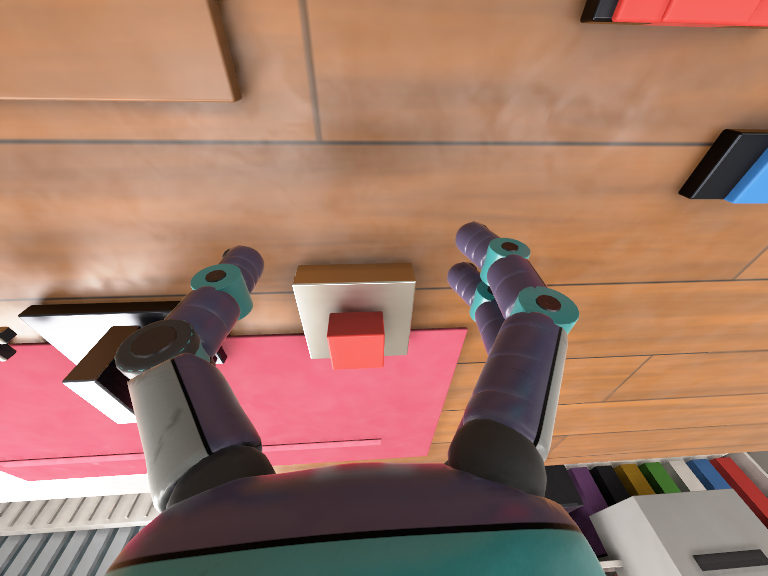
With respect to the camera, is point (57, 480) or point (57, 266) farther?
point (57, 480)

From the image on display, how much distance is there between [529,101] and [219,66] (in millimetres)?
194

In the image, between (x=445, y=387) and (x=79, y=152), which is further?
(x=445, y=387)

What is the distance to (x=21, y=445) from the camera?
44.9 centimetres

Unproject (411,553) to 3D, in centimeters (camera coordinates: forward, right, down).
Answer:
(3.1, 0.3, 3.0)

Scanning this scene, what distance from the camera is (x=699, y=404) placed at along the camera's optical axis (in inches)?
20.78

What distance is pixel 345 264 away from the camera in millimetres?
264

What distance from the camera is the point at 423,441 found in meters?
0.54

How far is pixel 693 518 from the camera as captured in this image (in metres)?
1.07

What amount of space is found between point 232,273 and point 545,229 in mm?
262

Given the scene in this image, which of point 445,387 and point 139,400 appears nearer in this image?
point 139,400

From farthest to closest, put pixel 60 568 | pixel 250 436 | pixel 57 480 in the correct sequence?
pixel 60 568 > pixel 57 480 > pixel 250 436

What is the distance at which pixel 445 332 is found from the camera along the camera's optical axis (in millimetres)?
331

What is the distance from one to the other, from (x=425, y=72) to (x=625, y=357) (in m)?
0.46

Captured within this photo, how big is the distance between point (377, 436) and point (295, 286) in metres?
0.39

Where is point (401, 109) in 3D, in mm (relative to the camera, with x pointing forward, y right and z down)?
(187, 12, -121)

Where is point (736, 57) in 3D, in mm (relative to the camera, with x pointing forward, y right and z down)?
(180, 229, -150)

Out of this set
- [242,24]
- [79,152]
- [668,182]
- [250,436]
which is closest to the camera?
[250,436]

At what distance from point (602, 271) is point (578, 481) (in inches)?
68.28

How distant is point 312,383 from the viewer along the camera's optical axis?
385mm

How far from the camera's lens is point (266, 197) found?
0.22 metres

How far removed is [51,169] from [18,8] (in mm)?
99

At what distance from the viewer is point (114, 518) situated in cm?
162.5
